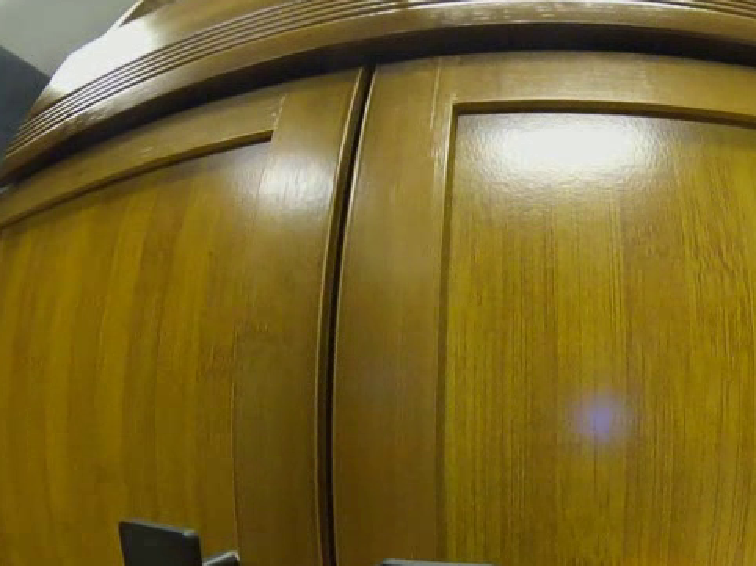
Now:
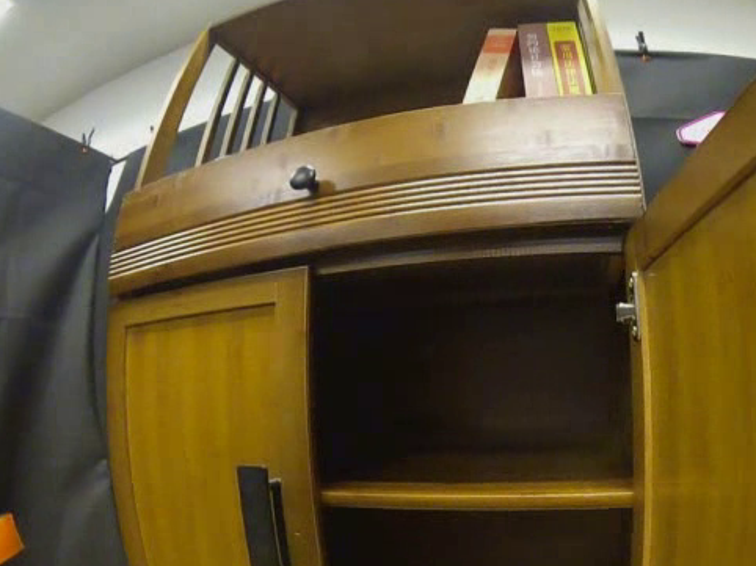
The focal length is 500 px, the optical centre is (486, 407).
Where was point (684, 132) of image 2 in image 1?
hidden
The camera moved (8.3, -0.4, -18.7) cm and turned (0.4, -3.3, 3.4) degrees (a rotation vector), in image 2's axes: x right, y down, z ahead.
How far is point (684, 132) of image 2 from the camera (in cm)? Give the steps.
Same point in image 1: hidden, so can't triangulate
Depth ≈ 71.8 cm
